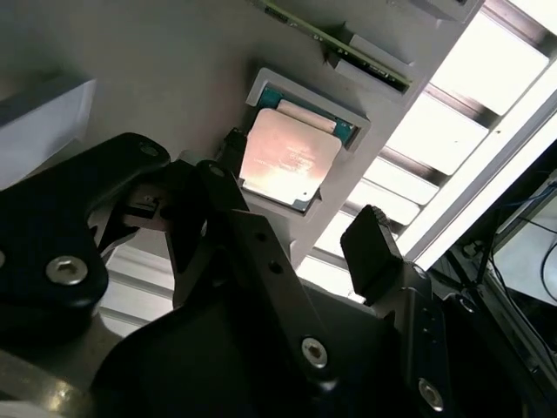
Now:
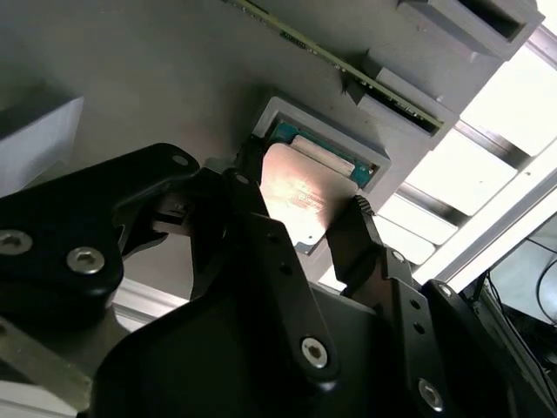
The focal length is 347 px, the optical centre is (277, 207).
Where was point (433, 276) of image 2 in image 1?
[421, 236]
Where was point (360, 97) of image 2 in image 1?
[337, 62]
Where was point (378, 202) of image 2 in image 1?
[362, 164]
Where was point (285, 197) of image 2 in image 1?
[276, 157]
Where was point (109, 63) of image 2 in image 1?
[117, 45]
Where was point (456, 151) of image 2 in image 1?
[432, 116]
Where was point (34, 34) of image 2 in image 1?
[52, 22]
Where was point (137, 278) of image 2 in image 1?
[149, 247]
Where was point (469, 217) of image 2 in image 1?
[449, 176]
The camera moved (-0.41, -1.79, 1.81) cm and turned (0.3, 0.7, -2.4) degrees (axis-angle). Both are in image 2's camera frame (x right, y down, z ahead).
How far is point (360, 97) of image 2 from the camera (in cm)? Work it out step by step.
In image 1: (337, 62)
Lens distortion: small
With the camera's turn undone = (337, 62) rotated by (-0.3, -0.7, 2.4) degrees = (338, 67)
Disparity in y = 67 - 97 = -30 px
Pixels from centre = 67 - 207 = -140 px
Depth = (focal length · move down - pixels from centre · move ahead) / disparity = (347 · (-1.79) - (-140) · 1.81) / (-30) = (-621.13 - (-253.4)) / (-30) = -367.73 / (-30) = 12.3 cm
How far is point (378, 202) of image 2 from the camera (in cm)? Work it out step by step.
In image 1: (362, 164)
Lens distortion: small
With the camera's turn undone = (362, 164) rotated by (-0.3, -0.7, 2.4) degrees = (359, 169)
Disparity in y = 169 - 202 = -33 px
Pixels from centre = 169 - 207 = -38 px
Depth = (focal length · move down - pixels from centre · move ahead) / disparity = (347 · (-1.79) - (-38) · 1.81) / (-33) = (-621.13 - (-68.78)) / (-33) = -552.35 / (-33) = 16.7 cm
